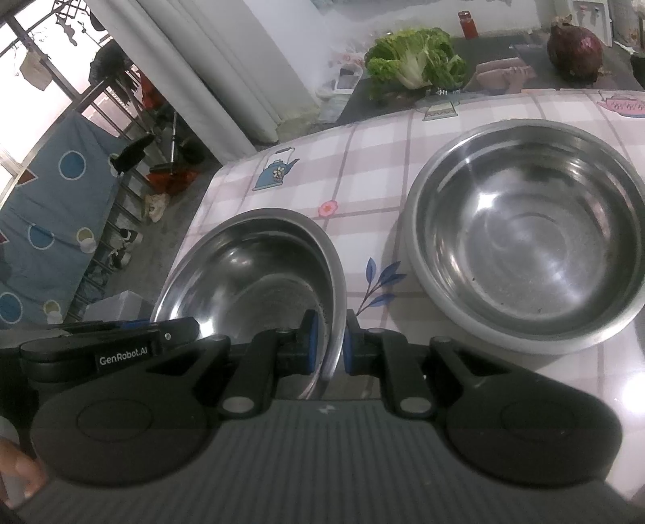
Give me the range from the camera to the point at <95, 144>. Use cm. Roughly is fine. Say it as you would aloud.
One hundred sixty-six centimetres.
Say the depth of the point at <342, 118>. Use cm. Roughly is fine. Say it as you would aloud.
Forty-eight centimetres.
Which has the larger distance to the camera, the point at <474, 242> or the point at <149, 108>?
The point at <149, 108>.
what is distance of the point at <200, 215> to the camera
Use cm. Roughly is fine. Say it as you would aloud.
Forty-two centimetres.
Which is more close to camera, the point at <347, 213> or the point at <258, 57>?
The point at <347, 213>.
